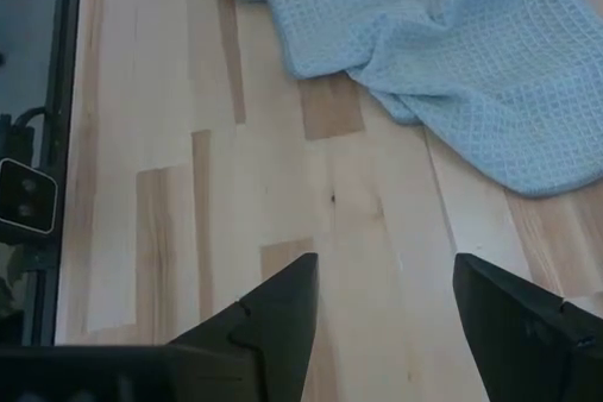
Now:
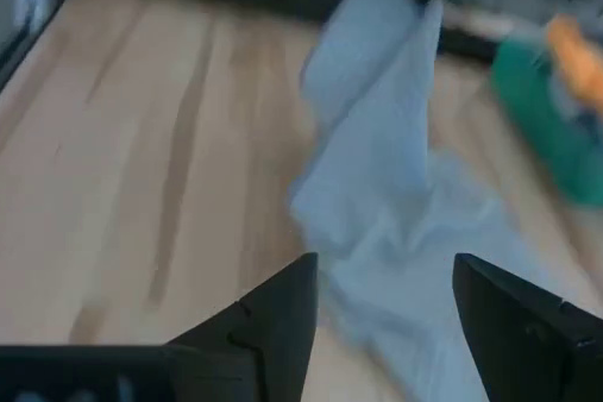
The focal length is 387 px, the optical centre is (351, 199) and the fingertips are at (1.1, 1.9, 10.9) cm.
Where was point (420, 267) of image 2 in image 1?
[465, 43]
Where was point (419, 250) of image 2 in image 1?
[458, 25]
